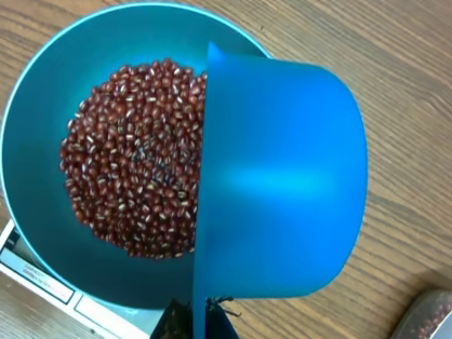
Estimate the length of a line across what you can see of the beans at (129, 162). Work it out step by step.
Physical span ≈ 12.2 cm
Edge pixels: (123, 248), (136, 66)
Span in pixels = √((136 - 123)² + (248 - 66)²) = 182 px
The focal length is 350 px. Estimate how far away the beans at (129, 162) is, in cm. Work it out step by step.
Depth = focal length × physical span / span in pixels = 350 × 12.2 / 182 = 23.5 cm
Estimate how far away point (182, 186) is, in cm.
24.0
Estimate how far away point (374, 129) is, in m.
0.29
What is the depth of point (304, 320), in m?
0.31
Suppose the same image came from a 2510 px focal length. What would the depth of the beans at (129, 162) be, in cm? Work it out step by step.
Depth = focal length × physical span / span in pixels = 2510 × 12.2 / 182 = 168.3 cm
